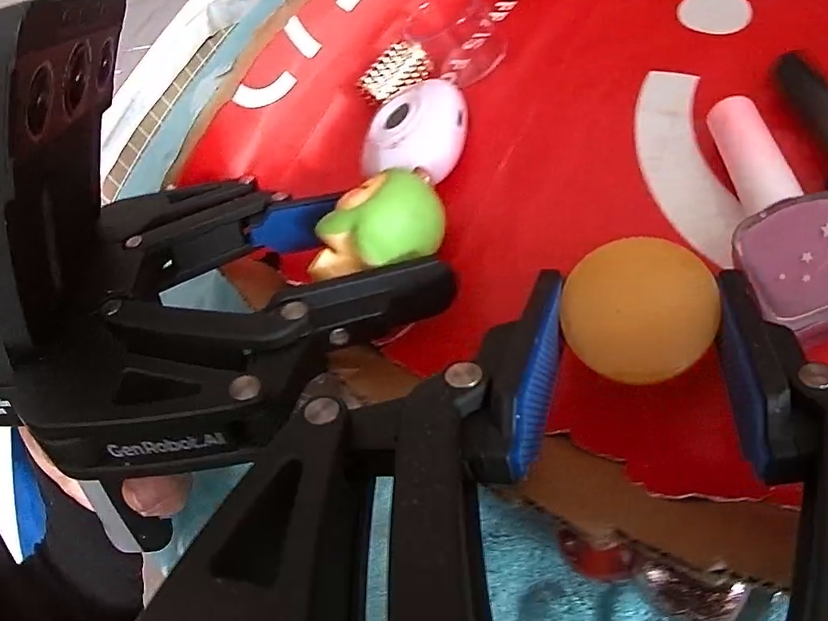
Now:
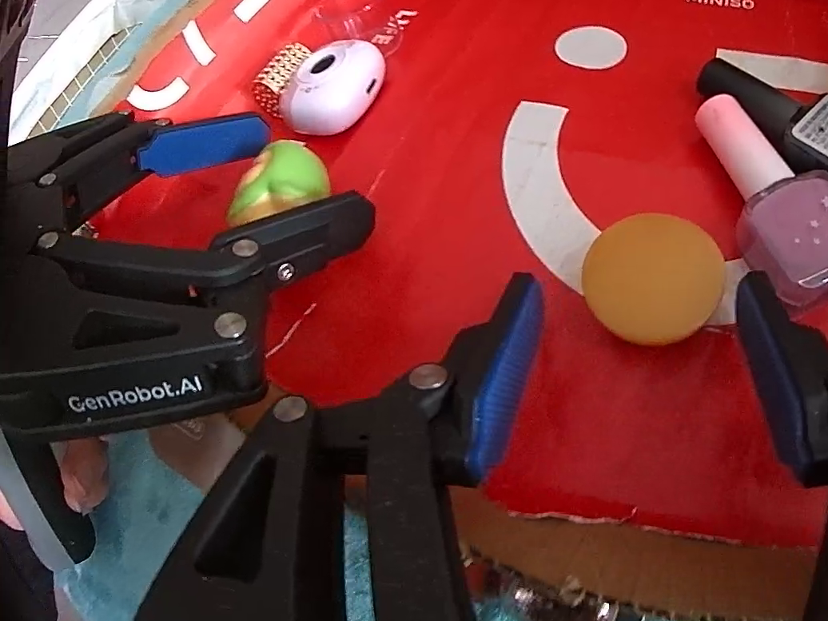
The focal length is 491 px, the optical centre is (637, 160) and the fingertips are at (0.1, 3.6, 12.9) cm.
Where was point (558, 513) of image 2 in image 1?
[701, 493]
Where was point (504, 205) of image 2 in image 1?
[641, 178]
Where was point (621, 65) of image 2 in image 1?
[748, 29]
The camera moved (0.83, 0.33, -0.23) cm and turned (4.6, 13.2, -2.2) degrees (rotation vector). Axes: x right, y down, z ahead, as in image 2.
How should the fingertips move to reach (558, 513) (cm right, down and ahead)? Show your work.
In image 1: (701, 493)
Lens distortion: too large to triangulate
Depth by eye ≈ 8.6 cm
Right of the camera ≈ -1.7 cm
Down from the camera ≈ 7.8 cm
Offset = (right, down, depth) - fingertips = (-1.7, 7.8, 8.6) - (0.1, 3.6, 12.9) = (-1.8, 4.2, -4.3) cm
Between the fingers? no
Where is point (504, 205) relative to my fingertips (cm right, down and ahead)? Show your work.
In image 1: (641, 178)
Lens distortion: too large to triangulate
Depth by eye ≈ 16.0 cm
Right of the camera ≈ -4.5 cm
Down from the camera ≈ 1.5 cm
Offset = (right, down, depth) - fingertips = (-4.5, 1.5, 16.0) - (0.1, 3.6, 12.9) = (-4.6, -2.1, 3.1) cm
Between the fingers? no
